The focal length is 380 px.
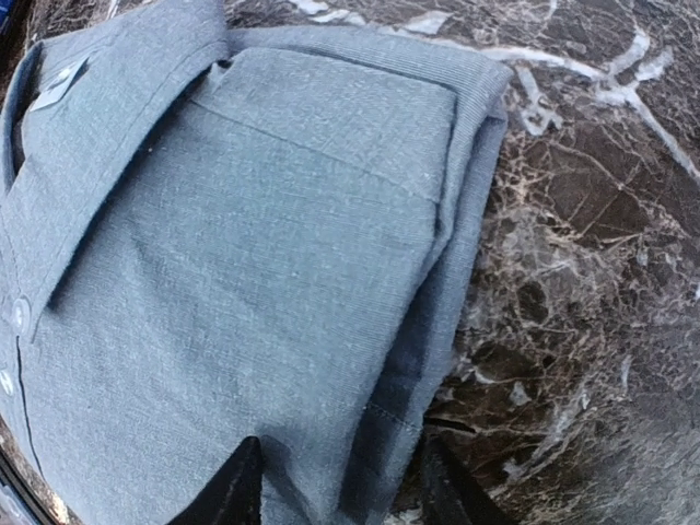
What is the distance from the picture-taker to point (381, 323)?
0.262 feet

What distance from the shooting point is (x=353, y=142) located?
0.257ft

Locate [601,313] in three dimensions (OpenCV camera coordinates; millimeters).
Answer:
(67, 13, 80)

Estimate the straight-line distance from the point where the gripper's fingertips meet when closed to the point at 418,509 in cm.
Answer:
3.3

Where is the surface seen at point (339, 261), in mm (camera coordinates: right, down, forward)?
(0, 0, 83)

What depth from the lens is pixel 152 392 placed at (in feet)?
0.316

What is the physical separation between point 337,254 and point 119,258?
0.066 metres

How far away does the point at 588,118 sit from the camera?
7.9 cm

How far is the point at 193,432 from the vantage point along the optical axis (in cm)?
9.3

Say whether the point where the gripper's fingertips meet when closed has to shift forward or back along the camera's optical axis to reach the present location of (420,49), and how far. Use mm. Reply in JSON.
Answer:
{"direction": "back", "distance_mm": 23}

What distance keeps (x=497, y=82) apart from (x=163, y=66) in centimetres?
8.2

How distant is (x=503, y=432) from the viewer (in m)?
0.088

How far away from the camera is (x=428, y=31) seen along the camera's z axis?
93 mm

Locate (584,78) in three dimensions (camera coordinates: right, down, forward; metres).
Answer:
(0.067, -0.050, 0.079)

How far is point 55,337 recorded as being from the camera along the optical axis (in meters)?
0.104

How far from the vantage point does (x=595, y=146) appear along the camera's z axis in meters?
0.079

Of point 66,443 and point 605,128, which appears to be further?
point 66,443

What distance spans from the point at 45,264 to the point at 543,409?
6.07 inches

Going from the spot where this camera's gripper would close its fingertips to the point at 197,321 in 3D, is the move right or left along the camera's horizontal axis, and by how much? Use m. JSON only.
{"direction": "left", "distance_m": 0.038}

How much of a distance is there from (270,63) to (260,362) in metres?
0.072

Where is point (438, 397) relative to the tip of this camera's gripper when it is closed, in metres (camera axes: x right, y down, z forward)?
(0.026, -0.016, 0.001)

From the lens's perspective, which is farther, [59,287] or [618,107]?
[59,287]

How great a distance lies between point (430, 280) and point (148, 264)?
7.5 cm

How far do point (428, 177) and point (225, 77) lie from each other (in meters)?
0.056
